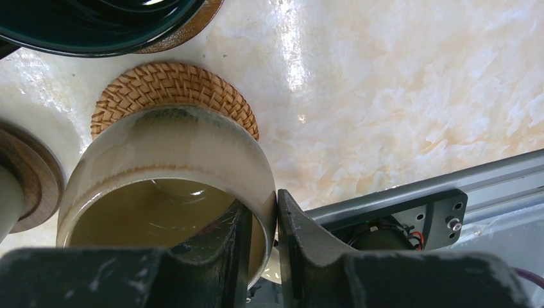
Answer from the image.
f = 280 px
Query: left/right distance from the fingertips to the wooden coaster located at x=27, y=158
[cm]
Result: Maybe 14.9 cm to the left.
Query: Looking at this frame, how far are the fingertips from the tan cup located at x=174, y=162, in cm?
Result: 5.7 cm.
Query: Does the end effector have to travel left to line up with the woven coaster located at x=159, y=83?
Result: Yes
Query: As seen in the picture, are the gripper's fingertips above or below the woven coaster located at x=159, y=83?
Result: In the picture, the gripper's fingertips are below the woven coaster located at x=159, y=83.
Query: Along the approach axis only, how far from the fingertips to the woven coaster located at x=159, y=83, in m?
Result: 0.061 m along the approach axis.
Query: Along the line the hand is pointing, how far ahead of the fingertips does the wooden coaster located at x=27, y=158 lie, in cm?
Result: 2.9 cm more.
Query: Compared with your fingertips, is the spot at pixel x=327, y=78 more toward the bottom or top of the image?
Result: The spot at pixel x=327, y=78 is nearer the top of the image than the fingertips.
